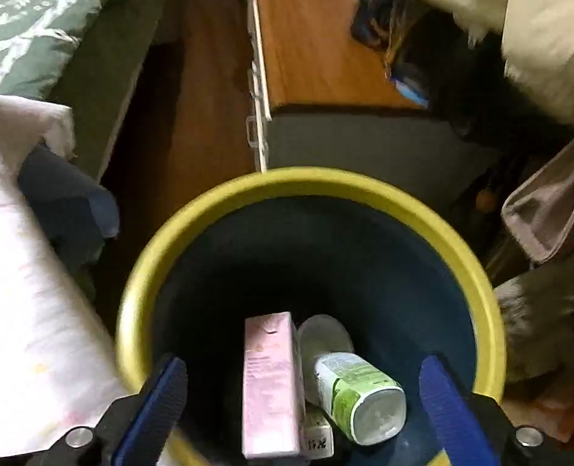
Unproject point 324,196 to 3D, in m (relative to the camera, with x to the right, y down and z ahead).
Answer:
(0.028, -0.027, 0.281)

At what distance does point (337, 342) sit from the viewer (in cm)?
36.6

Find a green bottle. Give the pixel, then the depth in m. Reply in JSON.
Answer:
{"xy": [358, 395], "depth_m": 0.266}

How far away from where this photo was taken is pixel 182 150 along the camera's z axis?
53.10 inches

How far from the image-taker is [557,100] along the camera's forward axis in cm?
22.9

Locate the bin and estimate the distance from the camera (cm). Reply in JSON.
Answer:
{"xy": [155, 279], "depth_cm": 22.3}

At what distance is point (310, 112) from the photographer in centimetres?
54.9

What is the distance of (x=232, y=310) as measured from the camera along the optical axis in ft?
1.024

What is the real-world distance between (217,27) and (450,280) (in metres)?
2.192

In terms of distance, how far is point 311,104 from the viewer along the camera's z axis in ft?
1.777

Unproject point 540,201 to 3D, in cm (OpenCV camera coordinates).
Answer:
(23.2, -3.4, 29.0)

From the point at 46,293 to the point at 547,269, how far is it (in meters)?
0.447

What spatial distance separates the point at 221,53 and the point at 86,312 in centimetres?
188.2

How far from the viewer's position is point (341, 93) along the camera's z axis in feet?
1.841

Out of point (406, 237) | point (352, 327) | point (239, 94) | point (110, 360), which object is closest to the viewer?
point (110, 360)

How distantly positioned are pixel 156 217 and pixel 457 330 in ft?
3.513

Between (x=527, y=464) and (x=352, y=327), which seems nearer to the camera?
(x=527, y=464)

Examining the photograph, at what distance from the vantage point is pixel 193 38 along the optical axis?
188.2cm

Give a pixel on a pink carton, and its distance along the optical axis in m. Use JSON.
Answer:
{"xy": [269, 383], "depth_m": 0.262}

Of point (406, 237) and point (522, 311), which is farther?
point (522, 311)
